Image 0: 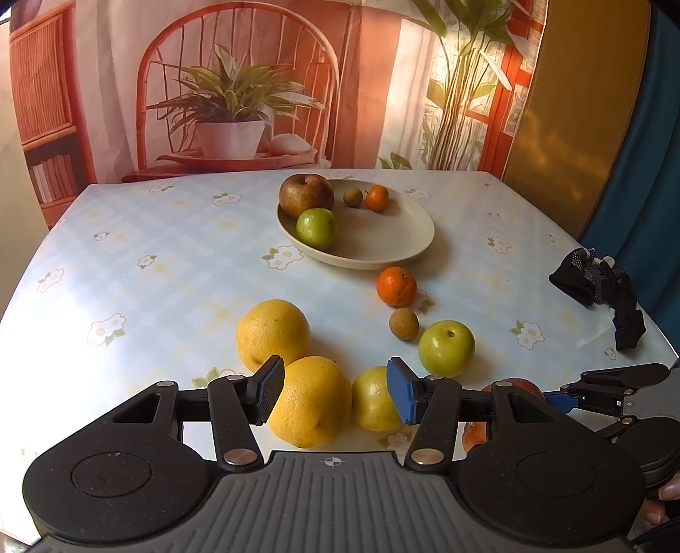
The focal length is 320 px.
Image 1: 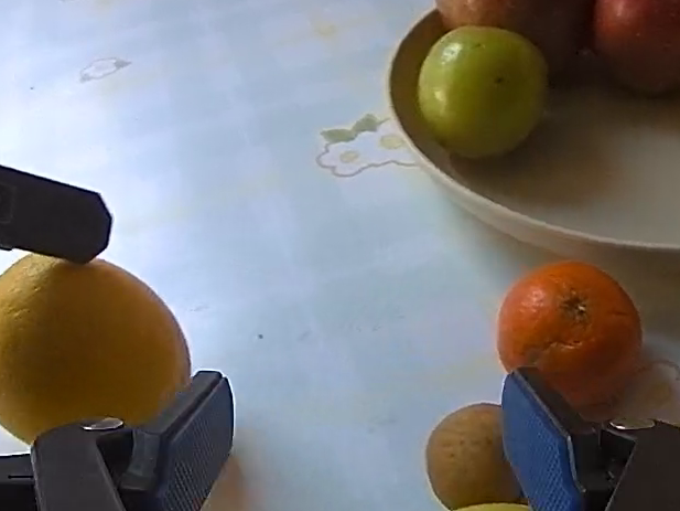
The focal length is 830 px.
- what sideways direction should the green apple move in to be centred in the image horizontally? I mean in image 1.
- Left
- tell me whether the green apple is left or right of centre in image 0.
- Right
